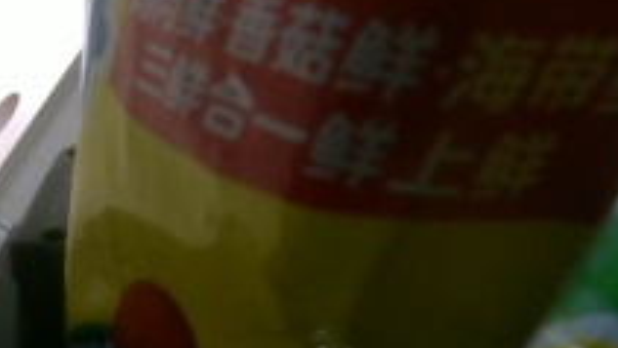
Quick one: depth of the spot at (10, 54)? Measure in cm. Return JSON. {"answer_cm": 42.9}
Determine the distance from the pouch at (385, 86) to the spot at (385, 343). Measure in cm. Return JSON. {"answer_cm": 2.5}
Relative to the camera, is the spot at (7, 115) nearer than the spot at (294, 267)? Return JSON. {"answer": false}
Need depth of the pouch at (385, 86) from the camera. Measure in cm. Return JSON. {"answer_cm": 5.3}
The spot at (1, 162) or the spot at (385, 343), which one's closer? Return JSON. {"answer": "spot at (385, 343)"}
